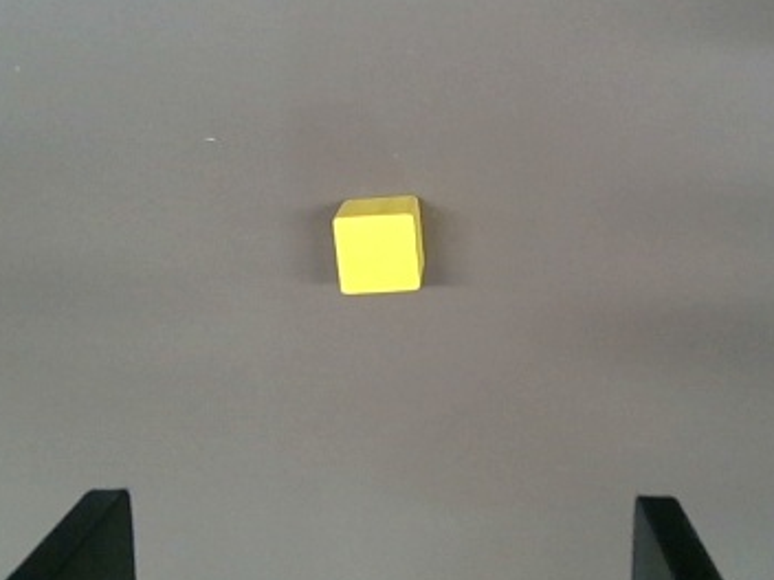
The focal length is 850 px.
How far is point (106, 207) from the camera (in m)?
0.568
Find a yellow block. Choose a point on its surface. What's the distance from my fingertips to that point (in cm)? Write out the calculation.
Where the fingertips would meet: pixel (391, 517), depth ≈ 16.4 cm
Yellow block: pixel (377, 227), depth ≈ 51.4 cm
Ahead = object depth - fingertip depth = 51.4 - 16.4 = 35.0 cm
Right of the fingertips ≈ -3.2 cm
Down from the fingertips ≈ -4.8 cm
Total distance = sqrt(ahead^2 + right^2 + down^2) = sqrt(35.0^2 + (-3.2)^2 + (-4.8)^2) = 35.5 cm
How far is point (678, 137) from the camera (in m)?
0.545
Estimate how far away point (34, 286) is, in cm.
58.4
